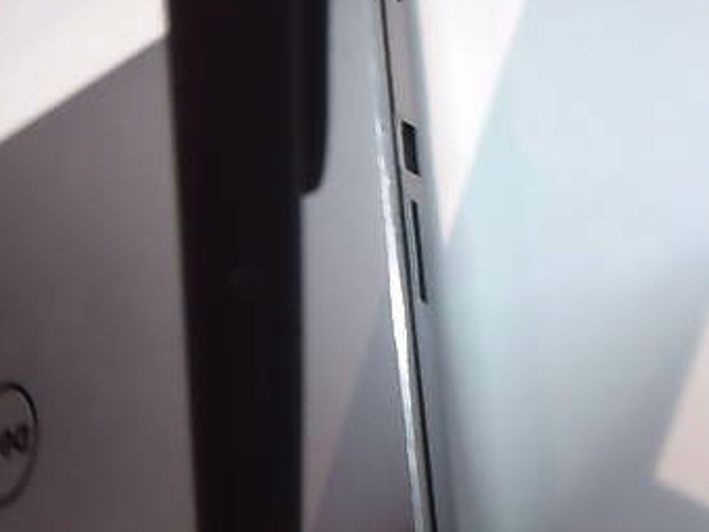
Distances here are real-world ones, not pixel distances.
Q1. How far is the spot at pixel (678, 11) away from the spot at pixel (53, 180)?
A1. My estimate is 8.2 in.

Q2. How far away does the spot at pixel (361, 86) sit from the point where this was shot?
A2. It's about 9.2 in away.

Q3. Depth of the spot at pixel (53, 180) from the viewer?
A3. The camera is 12.7 in from the spot at pixel (53, 180).

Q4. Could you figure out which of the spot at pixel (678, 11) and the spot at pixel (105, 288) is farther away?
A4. The spot at pixel (105, 288) is the more distant one.

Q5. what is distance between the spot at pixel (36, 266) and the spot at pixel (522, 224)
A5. That's roughly 6.9 in.

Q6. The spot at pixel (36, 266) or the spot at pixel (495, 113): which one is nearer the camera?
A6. The spot at pixel (495, 113), I think.

